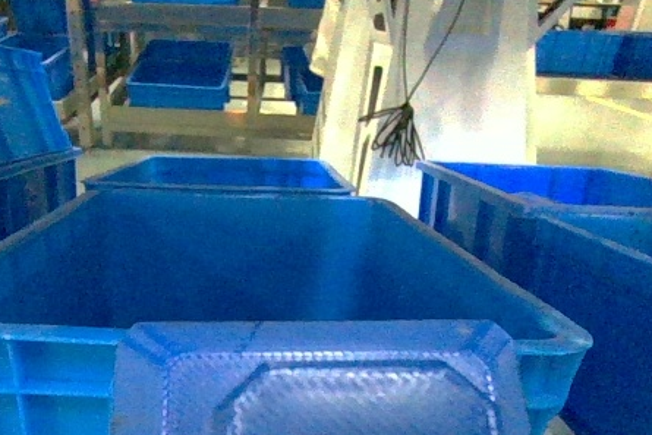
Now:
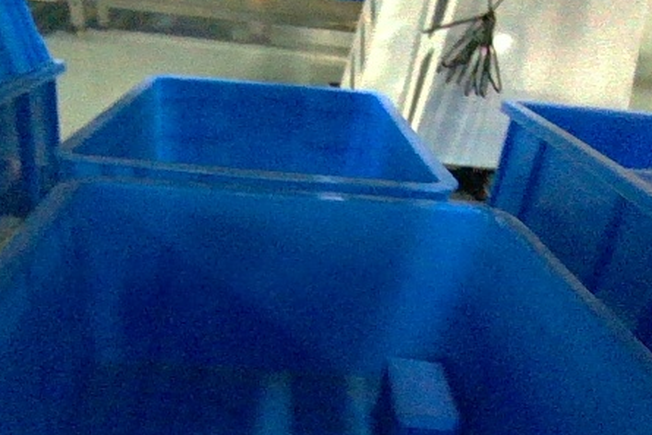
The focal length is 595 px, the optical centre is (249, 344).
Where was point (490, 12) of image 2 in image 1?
[406, 103]
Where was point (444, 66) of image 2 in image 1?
[378, 145]
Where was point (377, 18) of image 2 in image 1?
[326, 116]
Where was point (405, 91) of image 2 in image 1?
[352, 169]
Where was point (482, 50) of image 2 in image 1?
[406, 132]
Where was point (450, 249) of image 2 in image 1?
[351, 226]
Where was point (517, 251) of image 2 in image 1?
[387, 214]
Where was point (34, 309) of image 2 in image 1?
[75, 246]
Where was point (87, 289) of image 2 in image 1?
[104, 262]
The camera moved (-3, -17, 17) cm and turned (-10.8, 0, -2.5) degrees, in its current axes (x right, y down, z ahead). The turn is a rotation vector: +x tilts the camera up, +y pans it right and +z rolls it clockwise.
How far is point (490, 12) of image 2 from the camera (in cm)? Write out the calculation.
Match in image 1: (406, 103)
Lens distortion: small
Corrected for the turn = (406, 103) rotated by (10.8, 0, 2.5) degrees = (436, -32)
Parallax in x = 436 - 490 = -54 px
Pixels from centre = 436 - 249 = 187 px
Depth = (focal length × move right - pixels from centre × move ahead) / parallax = (595 × (-3) - 187 × 17) / (-54) = (-1785 - 3179) / (-54) = -4964 / (-54) = 91.9 cm
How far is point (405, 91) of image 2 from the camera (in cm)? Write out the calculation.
Match in image 1: (352, 169)
Lens distortion: small
Corrected for the turn = (352, 169) rotated by (10.8, 0, 2.5) degrees = (371, 44)
Parallax in y = 44 - 91 = -47 px
Pixels from centre = 44 - 344 = -300 px
Depth = (focal length × move down - pixels from centre × move ahead) / parallax = (595 × (-17) - (-300) × 17) / (-47) = (-10115 - (-5100)) / (-47) = -5015 / (-47) = 106.7 cm
